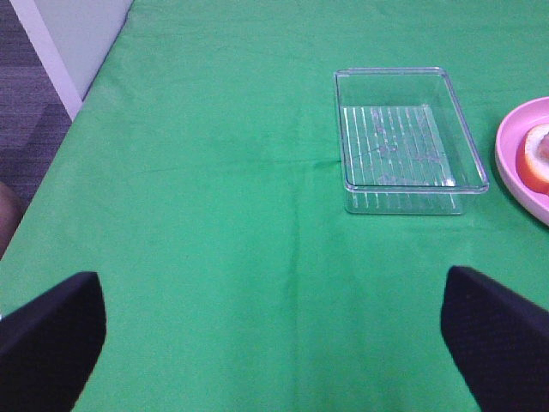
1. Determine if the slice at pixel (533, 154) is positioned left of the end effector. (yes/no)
no
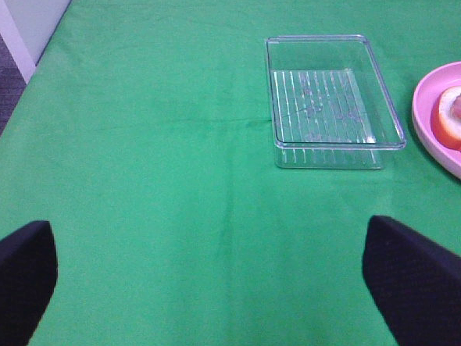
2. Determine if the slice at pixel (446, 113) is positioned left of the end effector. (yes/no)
no
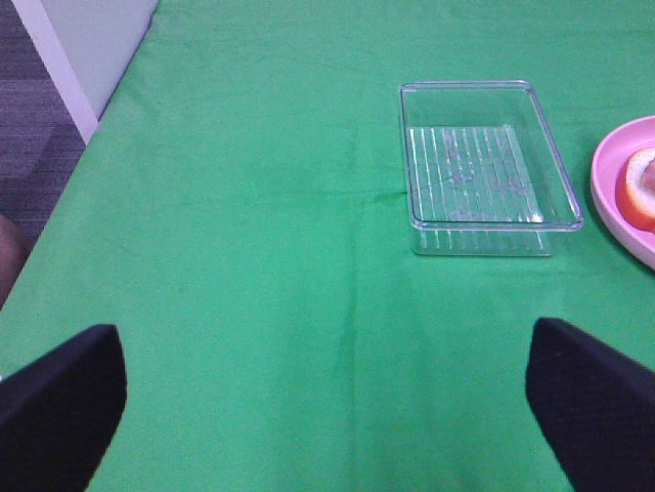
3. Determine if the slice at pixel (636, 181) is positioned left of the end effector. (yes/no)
no
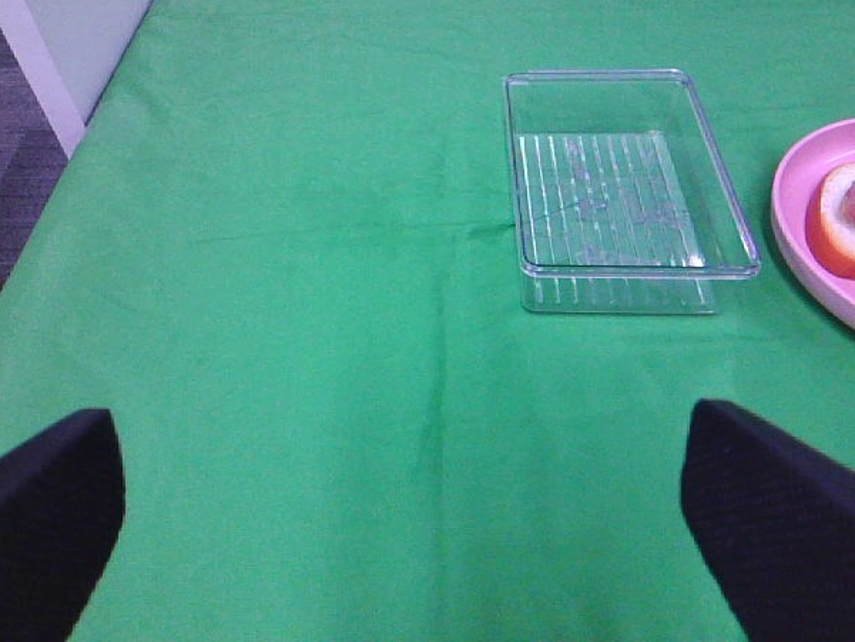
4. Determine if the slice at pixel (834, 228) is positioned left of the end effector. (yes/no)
no
